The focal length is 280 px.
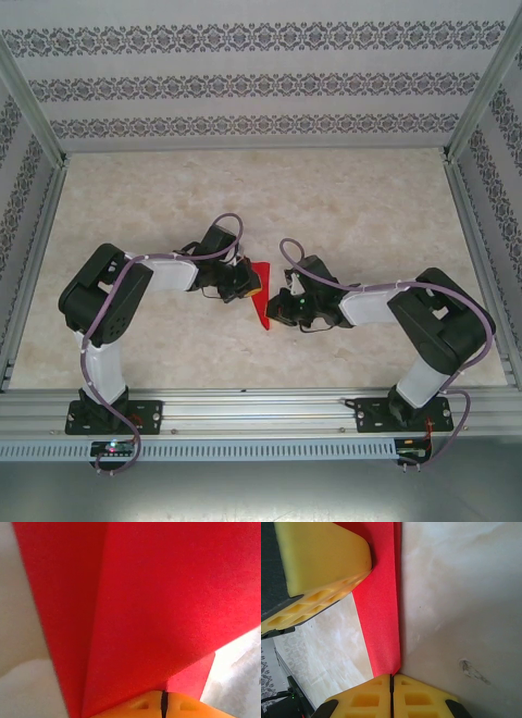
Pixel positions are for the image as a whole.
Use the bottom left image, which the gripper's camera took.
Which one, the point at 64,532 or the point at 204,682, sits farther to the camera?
the point at 204,682

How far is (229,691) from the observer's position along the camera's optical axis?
13.8 centimetres

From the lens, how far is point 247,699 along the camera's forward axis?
0.163 metres

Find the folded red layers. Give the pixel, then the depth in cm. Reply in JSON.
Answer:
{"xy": [153, 560], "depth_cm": 6.6}

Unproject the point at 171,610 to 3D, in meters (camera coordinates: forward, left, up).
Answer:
(0.077, -0.012, 0.003)

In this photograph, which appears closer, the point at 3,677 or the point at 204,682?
the point at 3,677

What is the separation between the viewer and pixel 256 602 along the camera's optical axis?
0.112 meters

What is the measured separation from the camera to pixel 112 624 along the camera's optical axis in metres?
0.067

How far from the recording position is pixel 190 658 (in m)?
0.095

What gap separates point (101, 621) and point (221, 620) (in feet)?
0.171

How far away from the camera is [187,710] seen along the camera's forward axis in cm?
7.8

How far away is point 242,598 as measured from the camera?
0.102 m

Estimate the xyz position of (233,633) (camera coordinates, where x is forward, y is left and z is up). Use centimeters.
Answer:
(11.1, -4.2, -0.6)

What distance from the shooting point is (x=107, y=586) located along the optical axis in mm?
61

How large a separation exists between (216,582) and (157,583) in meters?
0.026

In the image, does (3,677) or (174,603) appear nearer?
(3,677)

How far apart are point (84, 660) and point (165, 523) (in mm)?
37
